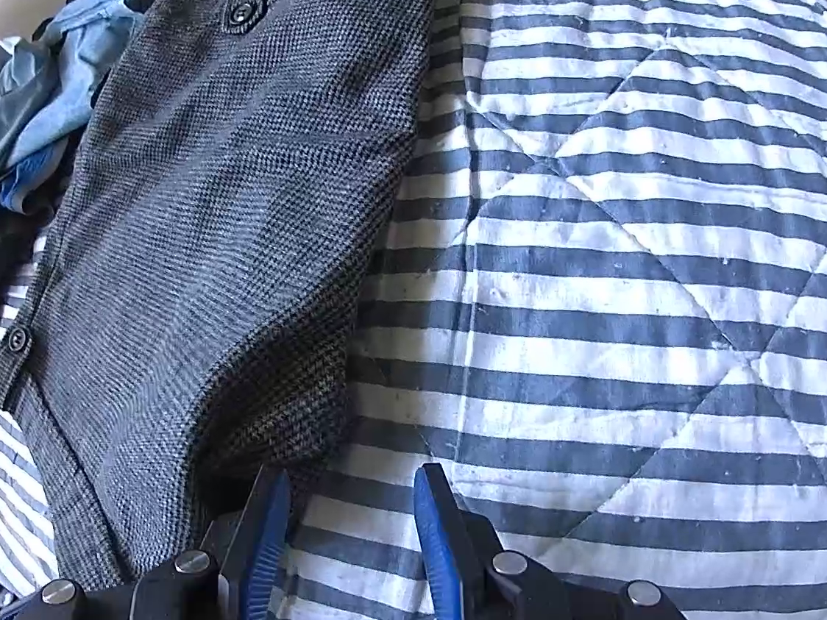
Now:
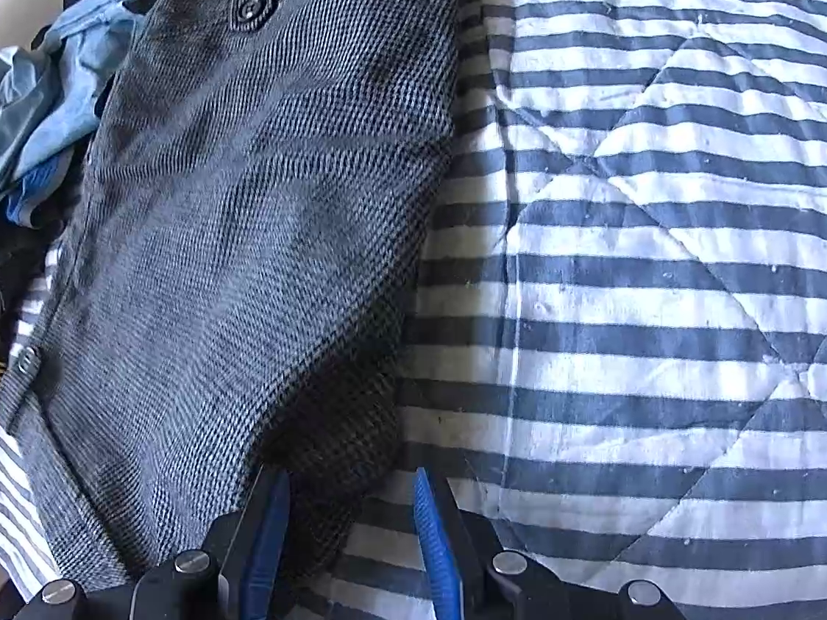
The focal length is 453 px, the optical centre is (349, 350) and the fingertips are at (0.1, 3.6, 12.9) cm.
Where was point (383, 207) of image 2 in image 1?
[341, 200]
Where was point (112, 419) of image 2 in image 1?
[89, 389]
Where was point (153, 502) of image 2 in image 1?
[123, 463]
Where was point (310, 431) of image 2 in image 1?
[263, 398]
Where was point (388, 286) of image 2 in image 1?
[342, 271]
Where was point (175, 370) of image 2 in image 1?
[146, 342]
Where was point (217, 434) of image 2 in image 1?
[177, 395]
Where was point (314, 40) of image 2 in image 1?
[297, 45]
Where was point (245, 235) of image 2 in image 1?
[219, 222]
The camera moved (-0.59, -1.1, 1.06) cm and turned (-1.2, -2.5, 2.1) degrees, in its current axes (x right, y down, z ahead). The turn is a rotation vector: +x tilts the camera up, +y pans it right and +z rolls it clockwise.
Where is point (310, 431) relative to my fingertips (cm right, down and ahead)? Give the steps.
In image 1: (263, 398)
Lens distortion: small
With the camera's turn undone = (263, 398) rotated by (1.2, 2.5, -2.1) degrees = (285, 391)
Parallax in y = 391 - 431 = -40 px
Pixels from centre = 391 - 350 = 41 px
Depth = (focal length * move down - pixels from centre * move ahead) / parallax = (453 * (-1.1) - 41 * 1.06) / (-40) = (-498.3 - 43.46) / (-40) = -541.76 / (-40) = 13.5 cm
Right of the camera = (x - centre x) * depth / focal length = (310 - 349) * 13.5 / 453 = -1.2 cm
Down from the camera = (y - centre y) * depth / focal length = (431 - 350) * 13.5 / 453 = 2.4 cm
Offset = (right, down, depth) - fingertips = (-1.2, 2.4, 13.5) - (0.1, 3.6, 12.9) = (-1.3, -1.2, 0.6) cm
Would the fingertips close on that exact spot? maybe
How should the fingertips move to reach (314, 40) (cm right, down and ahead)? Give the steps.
In image 1: (297, 45)
Lens distortion: too large to triangulate
Depth: about 17.7 cm
Right of the camera: about -1.6 cm
Down from the camera: about -14.6 cm
Offset = (right, down, depth) - fingertips = (-1.6, -14.6, 17.7) - (0.1, 3.6, 12.9) = (-1.7, -18.2, 4.8) cm
Would the fingertips close on that exact spot? no
